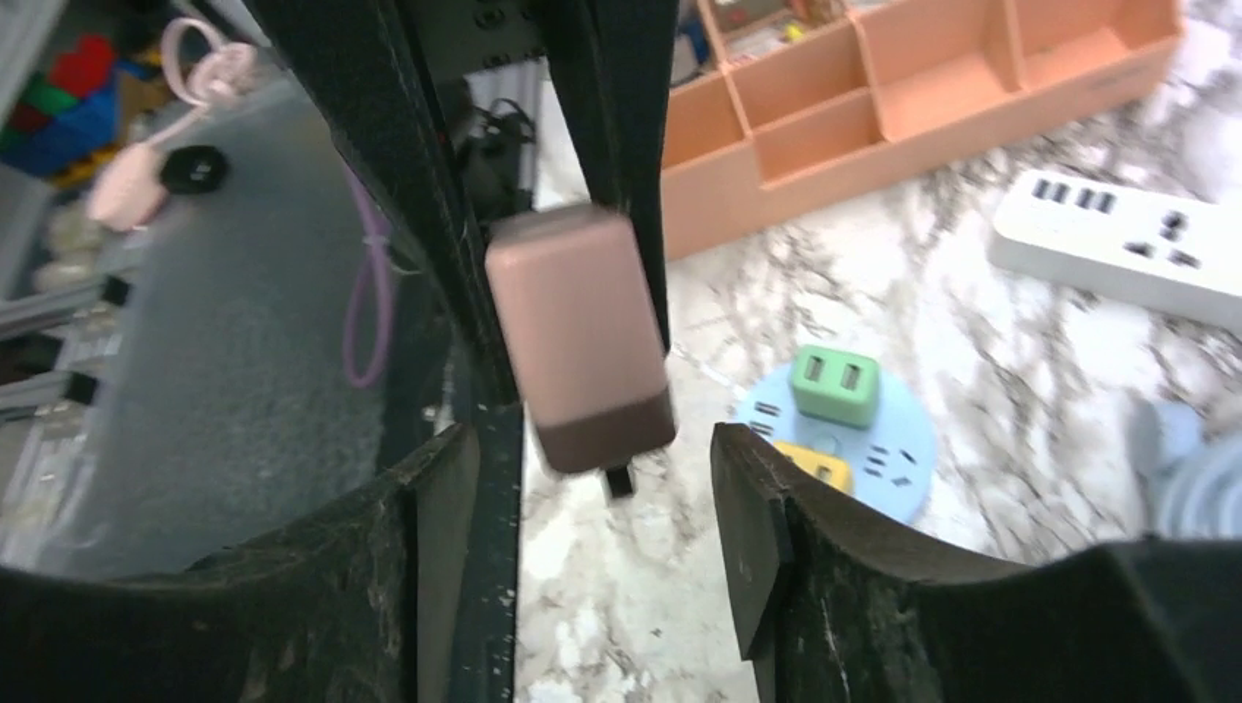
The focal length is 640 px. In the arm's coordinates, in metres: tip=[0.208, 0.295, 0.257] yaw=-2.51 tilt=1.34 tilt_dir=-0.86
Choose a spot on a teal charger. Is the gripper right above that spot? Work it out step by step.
Teal charger: pixel (834, 377)
Where the gripper would land: (596, 434)
Error right in the picture ≈ 0.056 m
Error up in the picture ≈ 0.075 m
Picture right, in the arm's axes = (cos(yaw), sin(yaw)) = (cos(-2.51), sin(-2.51)) = (-0.807, -0.590)
Picture up, in the arm's axes = (-sin(yaw), cos(yaw)) = (0.590, -0.807)
Move = error right × picture right + error up × picture up = 0.056 × (-0.807, -0.590) + 0.075 × (0.590, -0.807) = (-0.001, -0.094) m
Goal = tip + move = (0.208, 0.295) + (-0.001, -0.094) = (0.207, 0.201) m
Distance to move = √((-0.001)² + (-0.094)²) = 0.094 m
Lined up (within 0.02 m)? 0.094 ≥ 0.02, so no
